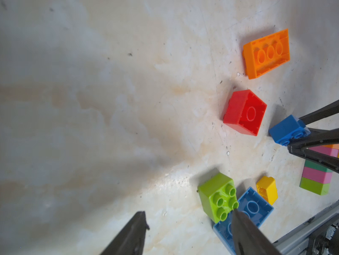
Could you work out the distance between the spot at pixel <293, 157> and the spot at pixel <39, 161> in millimetres? Just the number. 302
Of the lime brick @ <217, 197> and the spot at pixel <18, 217>, is the latter farther from the camera? Write 1 for yes and 0 for no. 0
What distance separates the spot at pixel <43, 210> from the camera in millimetres? Just the number. 94
Let me check the distance from the lime brick @ <217, 197> to the spot at pixel <255, 73>. In millimetres, please. Just the number. 116
What's the range from the camera to the spot at pixel <178, 164> in millimetres? Just the number. 127
The spot at pixel <255, 73> or the spot at pixel <39, 161>: which one is farther away from the camera? spot at pixel <255, 73>
